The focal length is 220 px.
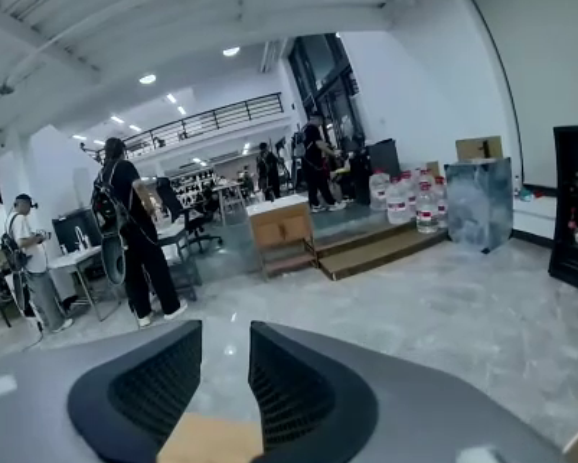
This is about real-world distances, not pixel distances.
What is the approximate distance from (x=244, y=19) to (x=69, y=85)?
2.190 m

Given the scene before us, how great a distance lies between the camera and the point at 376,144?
115.97 inches

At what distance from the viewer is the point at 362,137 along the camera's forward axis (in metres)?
4.045

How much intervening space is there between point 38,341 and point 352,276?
11.930 ft

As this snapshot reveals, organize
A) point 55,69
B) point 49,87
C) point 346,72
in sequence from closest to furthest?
point 55,69
point 49,87
point 346,72

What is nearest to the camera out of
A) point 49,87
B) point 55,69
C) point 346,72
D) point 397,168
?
point 55,69

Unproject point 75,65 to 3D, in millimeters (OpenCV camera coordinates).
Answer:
(-2039, -1751, 1159)

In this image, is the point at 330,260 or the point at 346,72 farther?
the point at 346,72

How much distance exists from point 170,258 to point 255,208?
4.530 feet

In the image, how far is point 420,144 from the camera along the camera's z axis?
290.3 cm

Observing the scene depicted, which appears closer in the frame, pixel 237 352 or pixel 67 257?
pixel 237 352

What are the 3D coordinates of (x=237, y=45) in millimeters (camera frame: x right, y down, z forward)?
(-460, -2142, 1983)

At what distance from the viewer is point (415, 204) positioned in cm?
251.6

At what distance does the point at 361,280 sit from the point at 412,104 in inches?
98.14

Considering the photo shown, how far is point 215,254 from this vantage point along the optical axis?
8.427ft

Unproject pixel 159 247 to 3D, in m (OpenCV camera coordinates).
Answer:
(-1.169, 0.158, 1.745)

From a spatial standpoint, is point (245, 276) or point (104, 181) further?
point (245, 276)

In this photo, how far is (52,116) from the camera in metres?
1.457

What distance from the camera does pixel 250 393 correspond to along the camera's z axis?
3.526 feet

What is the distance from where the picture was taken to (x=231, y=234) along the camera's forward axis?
10.865ft

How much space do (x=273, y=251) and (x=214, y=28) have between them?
268.3 cm

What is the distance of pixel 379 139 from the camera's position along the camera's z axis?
3654 mm

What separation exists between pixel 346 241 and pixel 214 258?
1.532 meters
